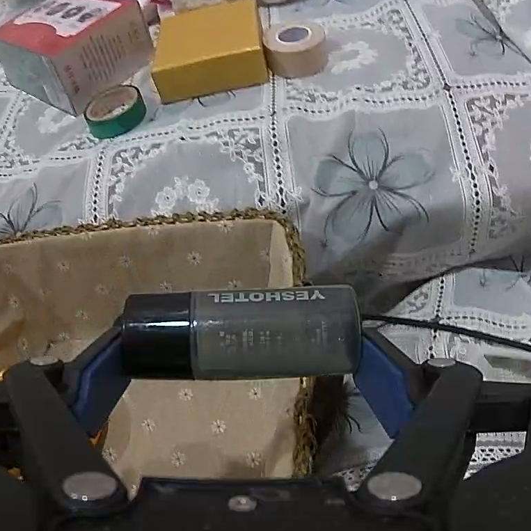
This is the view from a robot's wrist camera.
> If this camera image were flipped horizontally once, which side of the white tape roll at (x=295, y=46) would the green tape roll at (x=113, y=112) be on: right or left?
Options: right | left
right
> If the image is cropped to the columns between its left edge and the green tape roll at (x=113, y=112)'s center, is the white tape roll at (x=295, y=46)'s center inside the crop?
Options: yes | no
no
